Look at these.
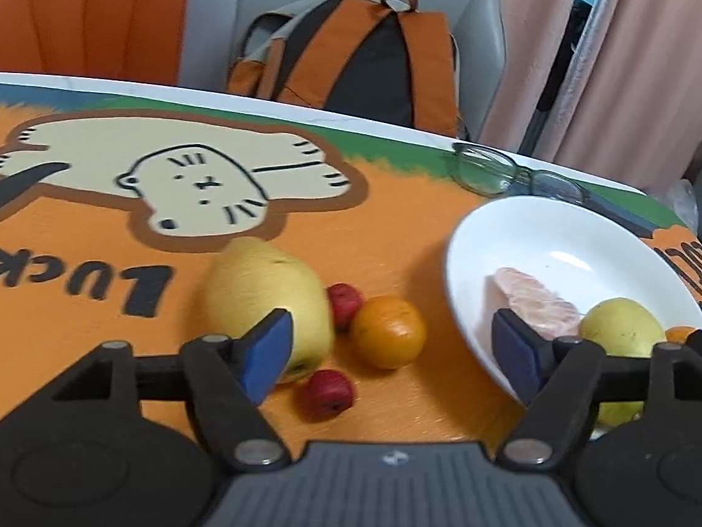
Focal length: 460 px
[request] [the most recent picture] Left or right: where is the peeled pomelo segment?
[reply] right
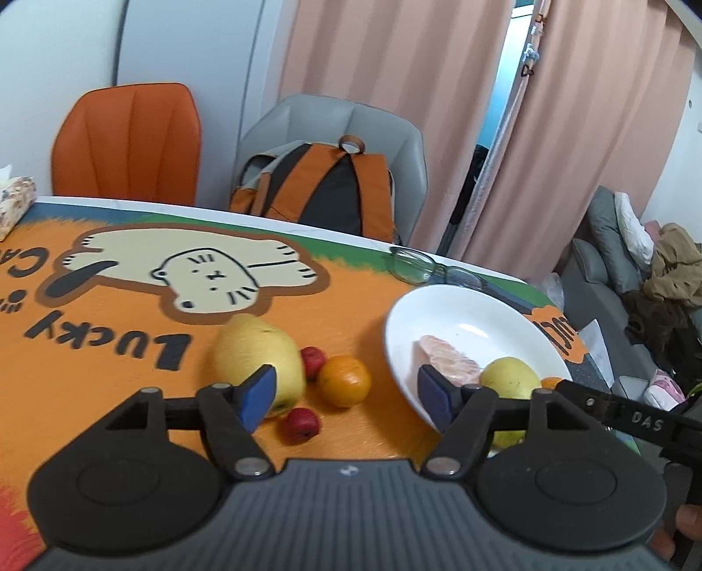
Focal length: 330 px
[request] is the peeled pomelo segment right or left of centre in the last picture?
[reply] right
